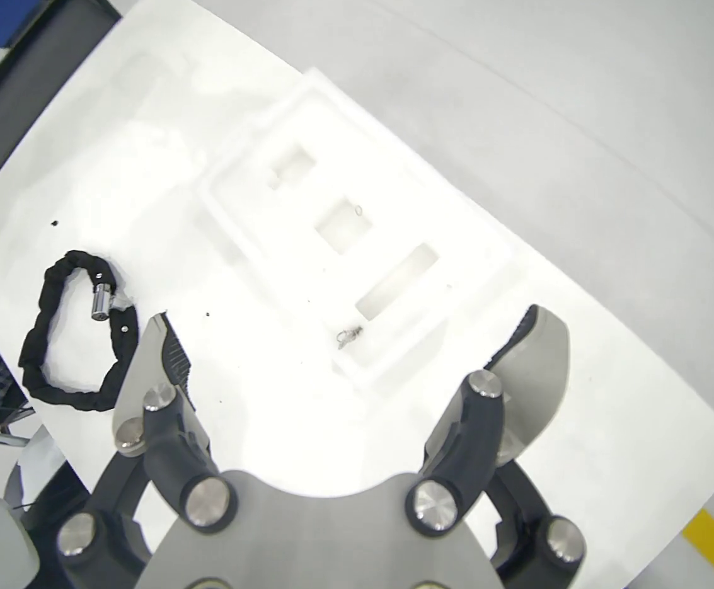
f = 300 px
Operator: Looking at this photo, what's the depth of the spot at [366, 202]?
Robot: 32.5 centimeters
Operator: The spot at [61, 384] closer than the key at [348, 336]?
Robot: no
Operator: Say the depth of the spot at [574, 272].
Robot: 89.3 centimeters
Operator: Compared with the spot at [39, 86], is the spot at [441, 282] closer to the camera?
Robot: yes
